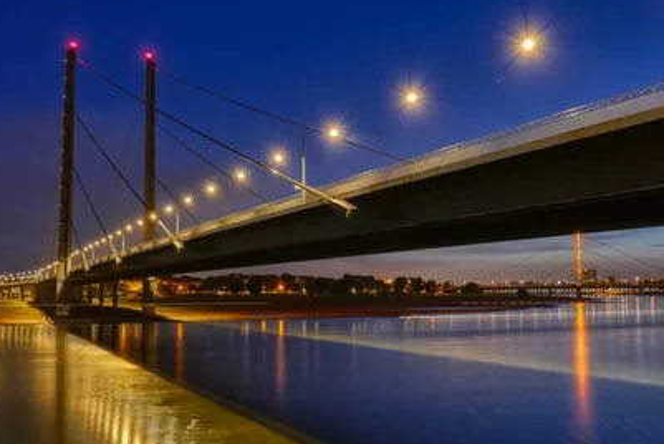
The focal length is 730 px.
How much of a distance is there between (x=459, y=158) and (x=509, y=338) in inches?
1183

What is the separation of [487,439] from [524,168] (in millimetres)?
7462

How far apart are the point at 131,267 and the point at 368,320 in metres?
23.9

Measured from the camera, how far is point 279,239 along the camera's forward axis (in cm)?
3524

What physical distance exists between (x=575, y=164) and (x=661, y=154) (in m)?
2.42

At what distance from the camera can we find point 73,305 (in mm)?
74593

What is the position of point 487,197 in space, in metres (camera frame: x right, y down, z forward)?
(4.53, -0.70, 20.92)

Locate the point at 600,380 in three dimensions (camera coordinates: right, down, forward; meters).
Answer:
(9.83, 5.80, 26.01)

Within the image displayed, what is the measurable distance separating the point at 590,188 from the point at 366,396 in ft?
29.8

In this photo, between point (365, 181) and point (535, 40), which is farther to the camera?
point (365, 181)

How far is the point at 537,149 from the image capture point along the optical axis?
17.7 m

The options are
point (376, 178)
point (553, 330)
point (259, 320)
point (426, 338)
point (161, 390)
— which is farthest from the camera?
point (259, 320)

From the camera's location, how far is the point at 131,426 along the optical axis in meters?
14.8

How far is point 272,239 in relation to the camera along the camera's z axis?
36.1m

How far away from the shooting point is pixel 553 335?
169 ft

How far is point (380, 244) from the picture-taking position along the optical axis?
3320cm

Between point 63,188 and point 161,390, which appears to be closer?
point 161,390

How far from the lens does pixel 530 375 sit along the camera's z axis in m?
27.2

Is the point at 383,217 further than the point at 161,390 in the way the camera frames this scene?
Yes

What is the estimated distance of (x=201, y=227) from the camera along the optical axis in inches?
1799

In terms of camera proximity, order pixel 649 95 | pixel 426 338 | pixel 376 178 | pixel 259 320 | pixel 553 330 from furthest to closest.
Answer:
pixel 259 320
pixel 553 330
pixel 426 338
pixel 376 178
pixel 649 95

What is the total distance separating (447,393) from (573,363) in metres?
12.4

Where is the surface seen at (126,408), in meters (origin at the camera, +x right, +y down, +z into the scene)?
(-4.80, 4.37, 17.12)
